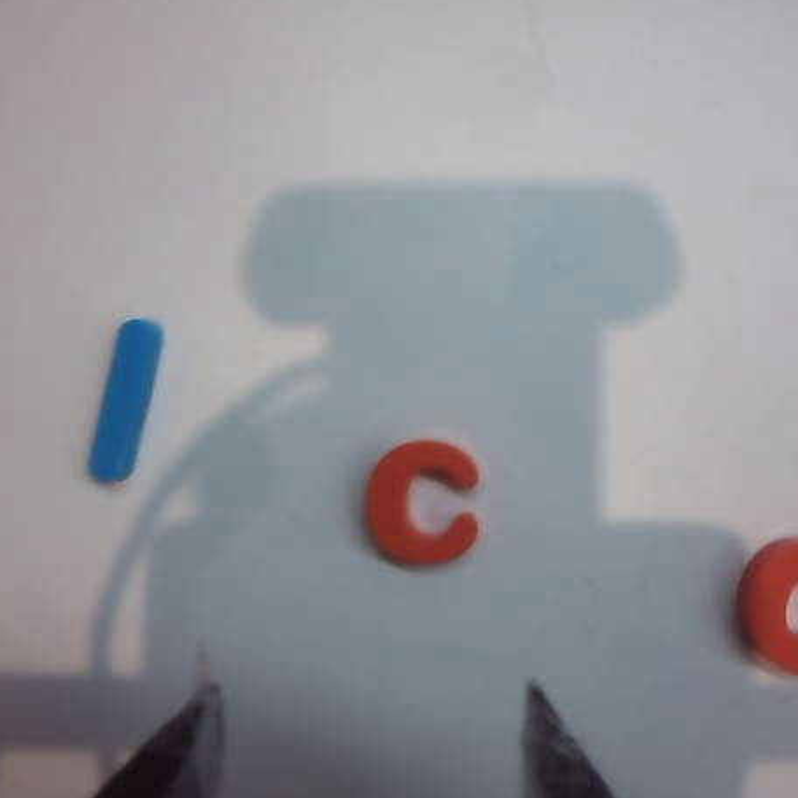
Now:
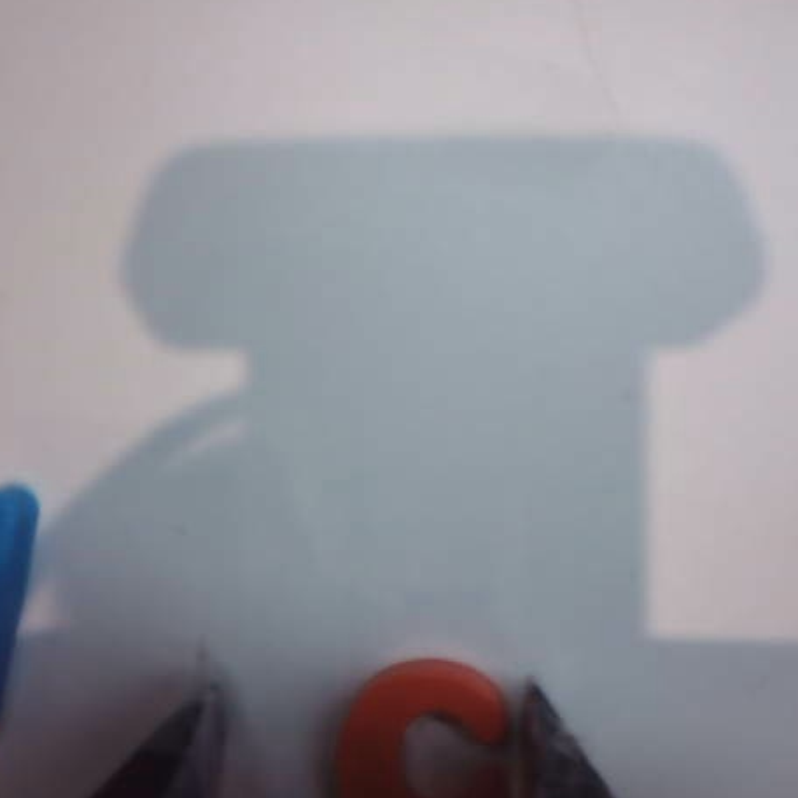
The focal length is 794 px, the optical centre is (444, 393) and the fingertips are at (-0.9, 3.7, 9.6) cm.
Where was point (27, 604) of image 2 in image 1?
[154, 397]
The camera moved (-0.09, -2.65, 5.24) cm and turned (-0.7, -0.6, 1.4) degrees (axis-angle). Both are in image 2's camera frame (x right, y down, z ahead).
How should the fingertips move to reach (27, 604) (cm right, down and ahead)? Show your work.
Match in image 1: (154, 397)
Lens distortion: small
With the camera's turn undone = (154, 397) rotated by (0.7, 0.6, -1.4) degrees = (163, 394)
Parallax in y = 394 − 604 = -210 px
Pixels from centre = 394 − 393 = 1 px
Depth = (focal length × move down − pixels from centre × move ahead) ÷ parallax = (794 × (-2.65) − 1 × 5.24) ÷ (-210) = (-2104.1 − 5.24) ÷ (-210) = -2109.34 ÷ (-210) = 10.0 cm
Right of the camera = (x − centre x) × depth ÷ focal length = (27 − 444) × 10.0 ÷ 794 = -5.3 cm
Down from the camera = (y − centre y) × depth ÷ focal length = (604 − 393) × 10.0 ÷ 794 = 2.7 cm
From the fingertips = (right, down, depth) − fingertips = (-5.3, 2.7, 10.0) − (-0.9, 3.7, 9.6) = (-4.4, -1.0, 0.4) cm
Between the fingers? maybe
